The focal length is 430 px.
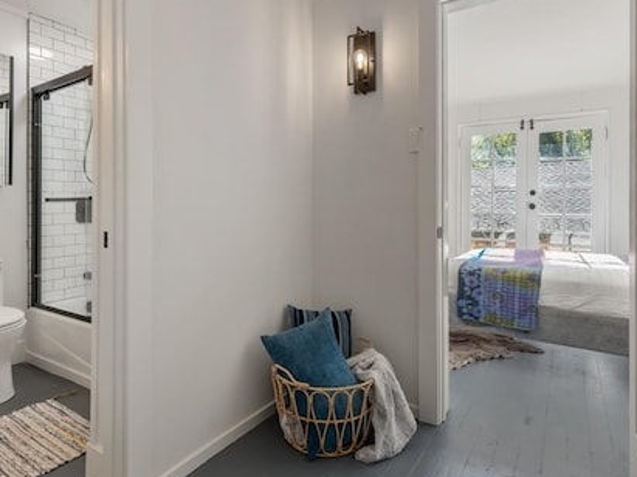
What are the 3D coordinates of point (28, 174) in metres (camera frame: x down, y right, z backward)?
(-0.45, -2.04, -2.89)

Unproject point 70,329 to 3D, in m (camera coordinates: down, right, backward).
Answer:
(0.56, -1.56, -2.63)

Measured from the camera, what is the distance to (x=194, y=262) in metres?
1.79

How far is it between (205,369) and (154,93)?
1.16 metres

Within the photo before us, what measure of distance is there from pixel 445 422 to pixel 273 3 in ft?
7.65

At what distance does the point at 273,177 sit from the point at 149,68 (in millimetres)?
867

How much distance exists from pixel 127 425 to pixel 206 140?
3.75ft

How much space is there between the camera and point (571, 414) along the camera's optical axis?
235 cm

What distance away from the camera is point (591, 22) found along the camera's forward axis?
3.15m

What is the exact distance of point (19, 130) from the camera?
280 centimetres

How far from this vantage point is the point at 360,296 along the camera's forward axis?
95.5 inches

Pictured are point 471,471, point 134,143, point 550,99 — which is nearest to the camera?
point 134,143

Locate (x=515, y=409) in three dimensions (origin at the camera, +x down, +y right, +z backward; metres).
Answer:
(0.91, 1.04, -2.40)

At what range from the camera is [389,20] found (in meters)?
2.24

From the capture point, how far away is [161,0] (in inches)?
62.3

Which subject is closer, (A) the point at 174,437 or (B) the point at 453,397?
(A) the point at 174,437

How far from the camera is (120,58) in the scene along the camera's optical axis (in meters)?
1.44

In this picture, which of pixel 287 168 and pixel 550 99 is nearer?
pixel 287 168

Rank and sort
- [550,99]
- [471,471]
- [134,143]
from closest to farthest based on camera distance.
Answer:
1. [134,143]
2. [471,471]
3. [550,99]

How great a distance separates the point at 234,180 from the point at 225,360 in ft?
2.74

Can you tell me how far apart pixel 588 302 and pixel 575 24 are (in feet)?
6.62

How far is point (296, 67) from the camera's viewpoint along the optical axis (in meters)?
2.38
